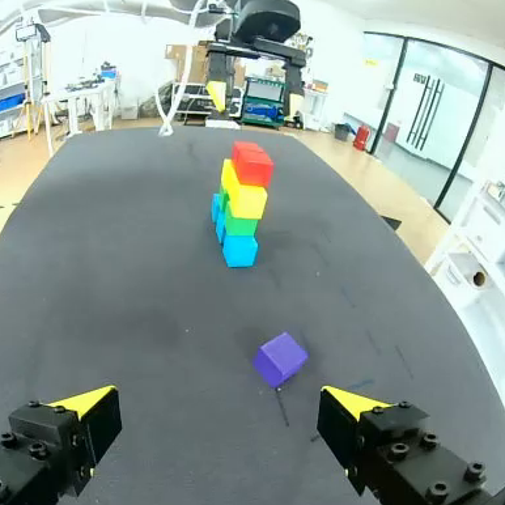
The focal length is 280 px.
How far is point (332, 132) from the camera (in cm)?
397.1
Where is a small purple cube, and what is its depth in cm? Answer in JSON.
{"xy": [280, 356], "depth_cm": 21.1}
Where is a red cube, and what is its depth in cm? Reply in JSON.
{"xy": [254, 165], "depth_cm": 25.4}
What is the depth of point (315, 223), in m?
0.410
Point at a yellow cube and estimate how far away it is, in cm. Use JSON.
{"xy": [249, 199], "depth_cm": 26.7}
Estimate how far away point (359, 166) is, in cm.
301.1
